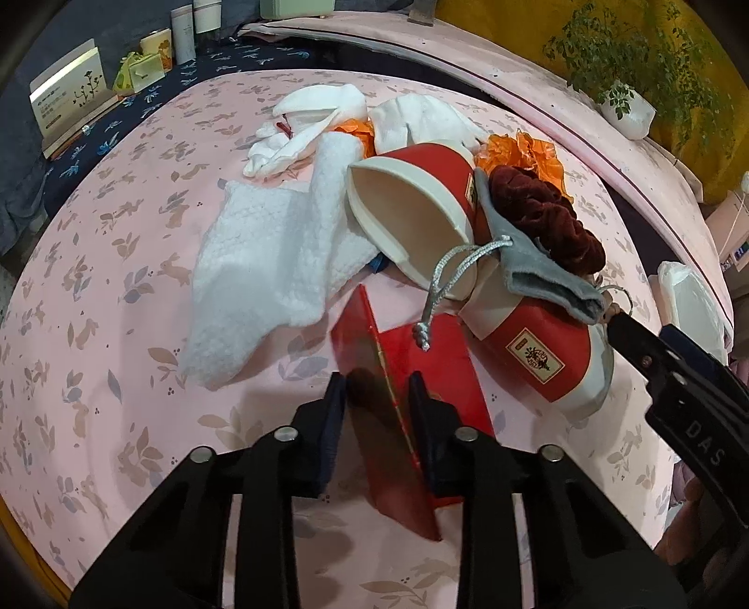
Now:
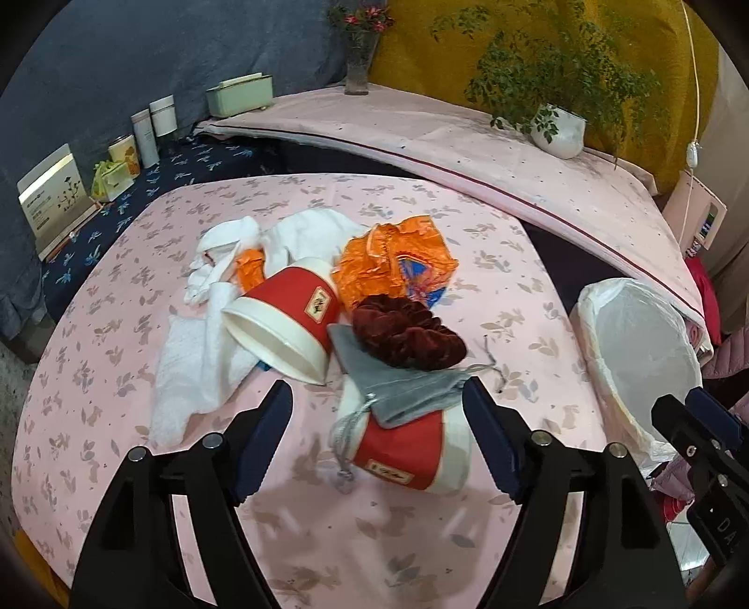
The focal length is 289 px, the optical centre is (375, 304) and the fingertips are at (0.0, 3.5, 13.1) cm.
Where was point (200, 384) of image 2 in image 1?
[282, 281]
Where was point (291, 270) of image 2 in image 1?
[433, 145]
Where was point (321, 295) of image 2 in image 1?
[472, 183]
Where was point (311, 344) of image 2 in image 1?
[467, 230]
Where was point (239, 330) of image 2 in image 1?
[363, 201]
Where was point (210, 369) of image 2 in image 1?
[316, 255]
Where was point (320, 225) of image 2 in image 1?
[445, 114]
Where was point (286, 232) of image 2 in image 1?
[409, 108]
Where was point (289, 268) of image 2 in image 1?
[428, 143]
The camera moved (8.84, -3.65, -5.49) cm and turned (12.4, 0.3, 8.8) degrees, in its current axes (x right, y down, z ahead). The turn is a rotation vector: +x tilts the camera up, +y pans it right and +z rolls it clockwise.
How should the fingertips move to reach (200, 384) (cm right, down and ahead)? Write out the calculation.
In image 1: (282, 281)
Lens distortion: too large to triangulate
Depth ≈ 17.7 cm
Right of the camera ≈ -12.8 cm
Down from the camera ≈ 5.9 cm
From the fingertips = (right, down, depth) - fingertips = (-12.8, 5.9, 17.7) - (0.0, 3.5, 13.1) = (-12.8, 2.4, 4.6) cm
Between the fingers? no
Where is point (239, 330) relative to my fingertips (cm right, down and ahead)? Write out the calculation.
In image 1: (363, 201)
Lens distortion: too large to triangulate
Depth ≈ 19.6 cm
Right of the camera ≈ -10.0 cm
Down from the camera ≈ 1.9 cm
From the fingertips = (right, down, depth) - fingertips = (-10.0, 1.9, 19.6) - (0.0, 3.5, 13.1) = (-10.0, -1.6, 6.5) cm
Between the fingers? no
